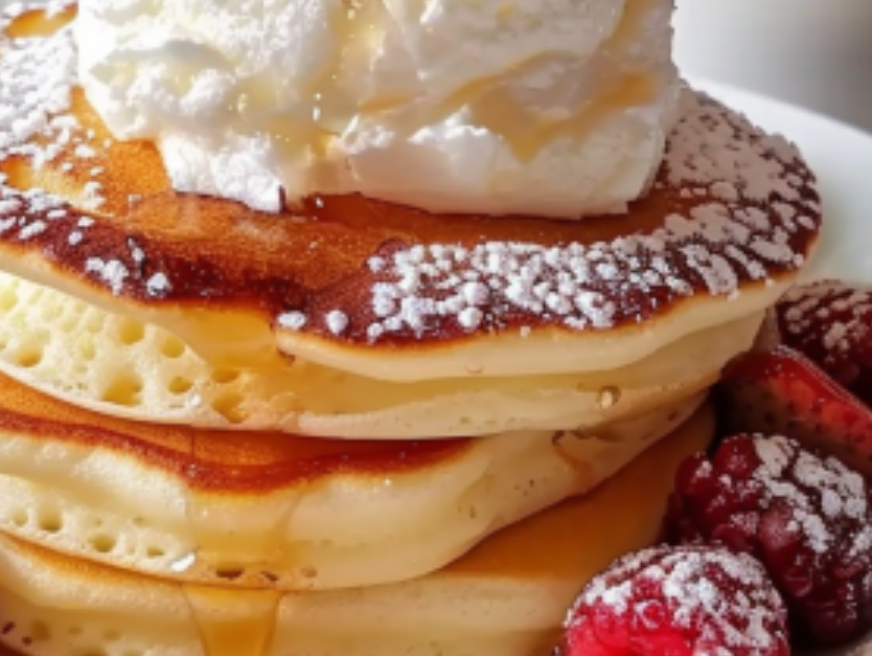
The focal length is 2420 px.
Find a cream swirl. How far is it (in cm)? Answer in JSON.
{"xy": [384, 45], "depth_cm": 24.5}
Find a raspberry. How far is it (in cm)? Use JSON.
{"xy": [675, 654], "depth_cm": 22.4}
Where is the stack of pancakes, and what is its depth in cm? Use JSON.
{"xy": [293, 390], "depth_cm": 23.7}
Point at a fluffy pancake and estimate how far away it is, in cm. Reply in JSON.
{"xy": [343, 249], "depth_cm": 24.1}
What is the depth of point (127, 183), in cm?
24.8
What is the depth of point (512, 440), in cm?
24.6
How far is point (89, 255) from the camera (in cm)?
23.5
